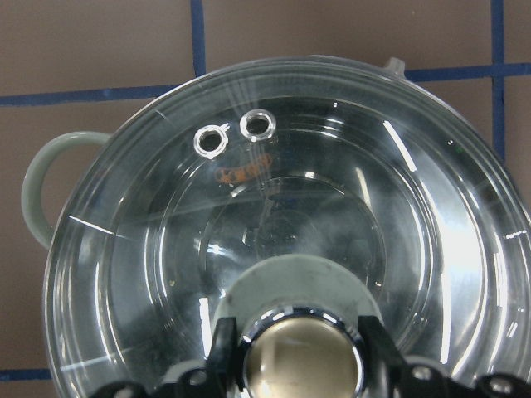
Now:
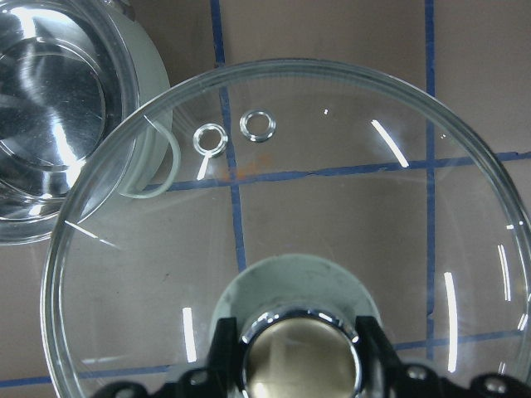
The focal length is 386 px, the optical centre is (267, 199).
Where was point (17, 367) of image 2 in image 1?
out of view
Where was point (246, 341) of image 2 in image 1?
moved
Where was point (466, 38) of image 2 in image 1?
out of view
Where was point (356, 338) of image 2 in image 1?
moved
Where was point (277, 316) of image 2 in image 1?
moved
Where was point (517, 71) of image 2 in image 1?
out of view
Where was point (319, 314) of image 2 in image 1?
moved
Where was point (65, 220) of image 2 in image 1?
moved
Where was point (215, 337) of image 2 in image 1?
on the gripper
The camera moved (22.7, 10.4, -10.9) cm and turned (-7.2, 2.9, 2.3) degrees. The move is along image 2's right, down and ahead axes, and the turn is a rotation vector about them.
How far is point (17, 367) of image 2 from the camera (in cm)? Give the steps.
Same point in image 1: out of view, so can't triangulate
Estimated depth ≈ 49.4 cm
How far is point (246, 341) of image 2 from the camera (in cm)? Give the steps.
Same point in image 1: it moved, so can't triangulate
Estimated depth ≈ 13.1 cm
